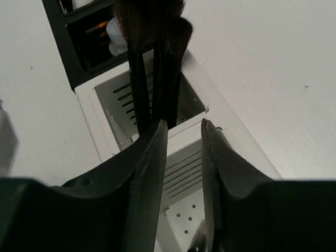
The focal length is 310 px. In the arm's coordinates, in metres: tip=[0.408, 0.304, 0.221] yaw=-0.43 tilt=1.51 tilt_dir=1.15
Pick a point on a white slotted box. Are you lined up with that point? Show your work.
White slotted box: pixel (103, 113)
Where the gripper would land, going straight down: (216, 225)
Error right in the image ≈ -0.080 m
Error up in the image ≈ 0.060 m
Image right, in the arm's axes = (cos(yaw), sin(yaw)) = (cos(-0.43), sin(-0.43)) = (0.909, -0.417)
Image up, in the arm's axes = (-sin(yaw), cos(yaw)) = (0.417, 0.909)
Move = error right × image right + error up × image up = -0.080 × (0.909, -0.417) + 0.060 × (0.417, 0.909) = (-0.048, 0.088) m
Target = tip + move = (0.408, 0.304) + (-0.048, 0.088) = (0.360, 0.392) m
Distance to move = √((-0.048)² + 0.088²) = 0.100 m
Lined up (within 0.02 m)? 0.100 ≥ 0.02, so no
